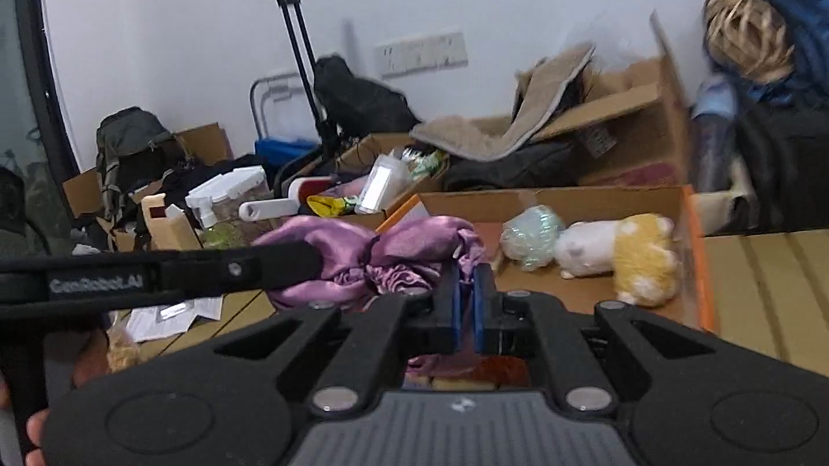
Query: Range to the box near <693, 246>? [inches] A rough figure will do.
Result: 12
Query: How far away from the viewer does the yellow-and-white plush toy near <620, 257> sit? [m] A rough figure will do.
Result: 0.36
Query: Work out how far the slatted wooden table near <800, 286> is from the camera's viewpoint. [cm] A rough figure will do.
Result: 31
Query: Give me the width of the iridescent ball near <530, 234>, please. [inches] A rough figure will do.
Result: 2
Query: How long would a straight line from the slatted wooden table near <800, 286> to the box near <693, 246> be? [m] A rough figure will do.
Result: 0.14
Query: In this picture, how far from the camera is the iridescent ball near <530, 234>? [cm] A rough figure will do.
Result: 43
